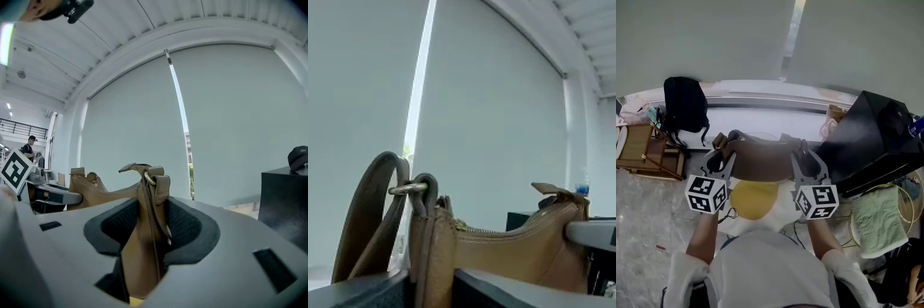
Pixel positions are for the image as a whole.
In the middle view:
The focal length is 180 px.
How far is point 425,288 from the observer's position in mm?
75

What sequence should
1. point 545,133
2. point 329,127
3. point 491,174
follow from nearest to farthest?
point 329,127 < point 491,174 < point 545,133

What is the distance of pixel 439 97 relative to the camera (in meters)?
0.871

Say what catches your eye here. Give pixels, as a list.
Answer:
- strap ring sits [411, 189]

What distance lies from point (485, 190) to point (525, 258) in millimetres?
878

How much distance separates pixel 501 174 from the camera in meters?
1.113

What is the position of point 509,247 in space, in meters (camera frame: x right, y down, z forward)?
(0.041, 0.076, 0.135)

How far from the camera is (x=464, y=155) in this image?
0.931 meters

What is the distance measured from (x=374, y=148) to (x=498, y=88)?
0.887 metres

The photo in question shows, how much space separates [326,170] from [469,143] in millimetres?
688

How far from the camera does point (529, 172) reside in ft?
4.346

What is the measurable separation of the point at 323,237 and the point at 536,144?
149.6cm

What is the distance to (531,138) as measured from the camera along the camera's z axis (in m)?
1.384

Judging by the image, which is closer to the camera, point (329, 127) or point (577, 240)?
point (577, 240)

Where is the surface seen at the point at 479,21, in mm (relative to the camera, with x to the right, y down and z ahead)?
(153, -941, 1163)

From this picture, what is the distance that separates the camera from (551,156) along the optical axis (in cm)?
160.1

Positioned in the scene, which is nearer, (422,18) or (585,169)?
(422,18)

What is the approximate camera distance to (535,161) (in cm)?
139.2
